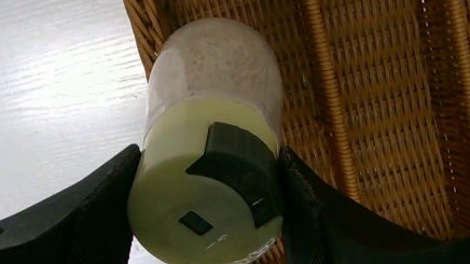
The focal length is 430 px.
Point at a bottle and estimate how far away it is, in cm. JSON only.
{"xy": [209, 111], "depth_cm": 13.1}
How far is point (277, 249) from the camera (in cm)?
33.5
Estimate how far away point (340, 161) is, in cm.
27.1
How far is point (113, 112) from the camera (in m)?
0.321
